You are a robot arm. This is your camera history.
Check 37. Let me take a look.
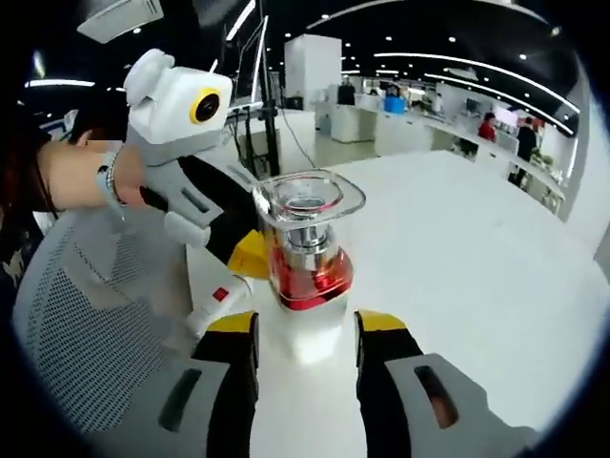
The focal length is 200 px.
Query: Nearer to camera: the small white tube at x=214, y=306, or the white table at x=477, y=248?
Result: small white tube
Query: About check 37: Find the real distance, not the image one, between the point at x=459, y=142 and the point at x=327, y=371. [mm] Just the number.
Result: 3550
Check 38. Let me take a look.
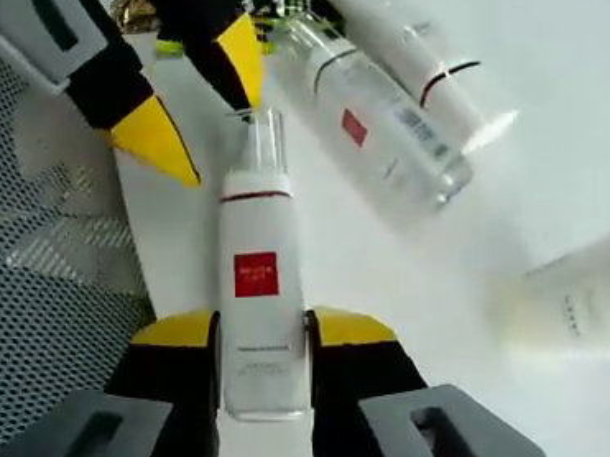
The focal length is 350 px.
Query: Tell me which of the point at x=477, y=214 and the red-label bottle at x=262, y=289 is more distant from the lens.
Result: point at x=477, y=214
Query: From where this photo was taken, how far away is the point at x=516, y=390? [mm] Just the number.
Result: 136
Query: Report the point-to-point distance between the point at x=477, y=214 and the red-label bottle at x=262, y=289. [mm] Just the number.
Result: 113
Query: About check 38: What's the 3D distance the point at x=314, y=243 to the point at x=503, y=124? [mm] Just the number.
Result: 114
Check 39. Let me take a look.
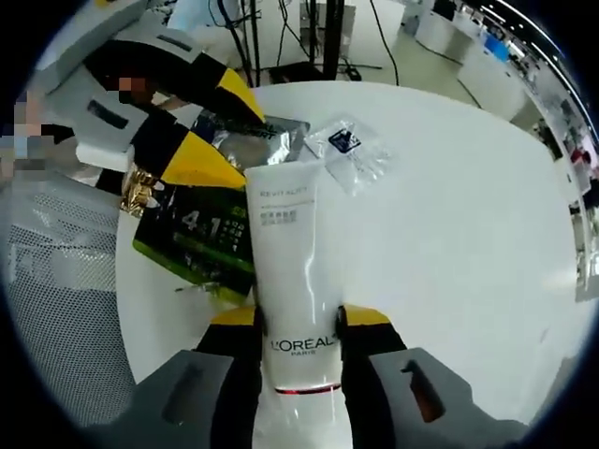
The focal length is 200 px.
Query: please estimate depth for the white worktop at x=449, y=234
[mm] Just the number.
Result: 137
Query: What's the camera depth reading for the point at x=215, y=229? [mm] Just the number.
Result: 135
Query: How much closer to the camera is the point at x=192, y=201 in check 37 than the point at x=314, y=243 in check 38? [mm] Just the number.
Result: 38
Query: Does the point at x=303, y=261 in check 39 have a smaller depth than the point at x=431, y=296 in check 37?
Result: yes
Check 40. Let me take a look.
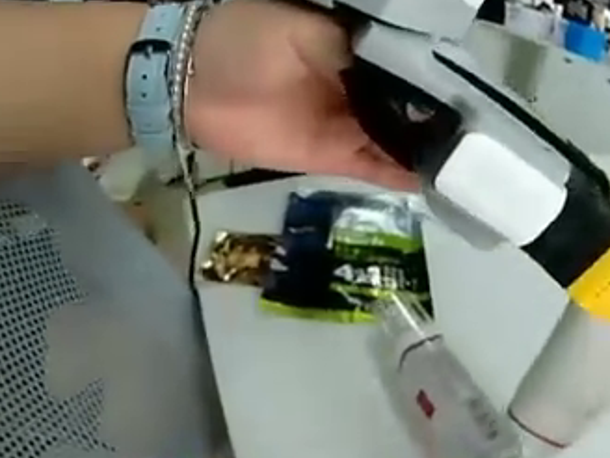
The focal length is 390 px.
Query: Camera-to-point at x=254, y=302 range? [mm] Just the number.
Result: 266
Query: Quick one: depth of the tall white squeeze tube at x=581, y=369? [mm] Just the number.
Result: 105
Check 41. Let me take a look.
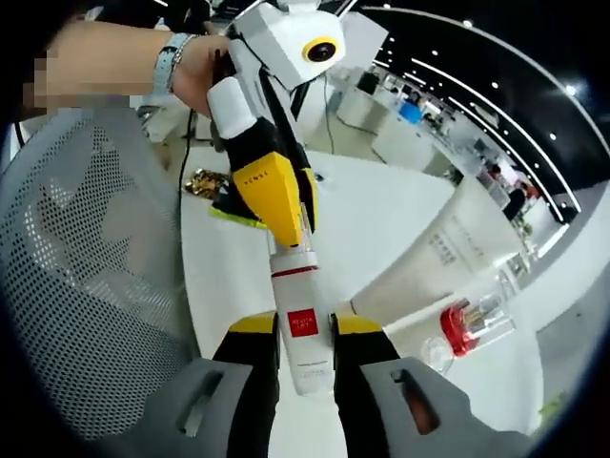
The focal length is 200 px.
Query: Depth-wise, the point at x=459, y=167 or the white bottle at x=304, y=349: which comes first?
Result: white bottle at x=304, y=349
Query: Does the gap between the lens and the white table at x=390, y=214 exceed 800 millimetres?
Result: no
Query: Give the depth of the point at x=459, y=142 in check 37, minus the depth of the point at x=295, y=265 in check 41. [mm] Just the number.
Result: 2203
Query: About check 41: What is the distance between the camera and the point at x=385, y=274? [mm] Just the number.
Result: 153
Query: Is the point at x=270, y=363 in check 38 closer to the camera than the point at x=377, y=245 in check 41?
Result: yes
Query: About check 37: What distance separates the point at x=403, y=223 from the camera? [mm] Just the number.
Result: 334
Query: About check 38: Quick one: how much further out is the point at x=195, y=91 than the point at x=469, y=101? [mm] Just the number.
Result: 27
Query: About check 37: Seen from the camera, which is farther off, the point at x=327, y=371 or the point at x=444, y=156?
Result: point at x=444, y=156
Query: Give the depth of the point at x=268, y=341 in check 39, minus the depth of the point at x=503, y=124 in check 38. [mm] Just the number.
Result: -58
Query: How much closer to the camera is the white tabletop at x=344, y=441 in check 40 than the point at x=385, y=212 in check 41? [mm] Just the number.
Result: 206
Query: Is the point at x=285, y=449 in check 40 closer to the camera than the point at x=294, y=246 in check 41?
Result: no
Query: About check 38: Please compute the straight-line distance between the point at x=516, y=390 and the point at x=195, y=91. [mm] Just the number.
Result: 234
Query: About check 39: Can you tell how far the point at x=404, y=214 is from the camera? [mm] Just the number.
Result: 142
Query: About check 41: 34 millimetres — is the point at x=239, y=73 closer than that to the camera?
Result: no
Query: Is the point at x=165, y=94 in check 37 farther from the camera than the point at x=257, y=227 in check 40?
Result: no
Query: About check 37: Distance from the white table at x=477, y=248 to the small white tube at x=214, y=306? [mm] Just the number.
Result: 413
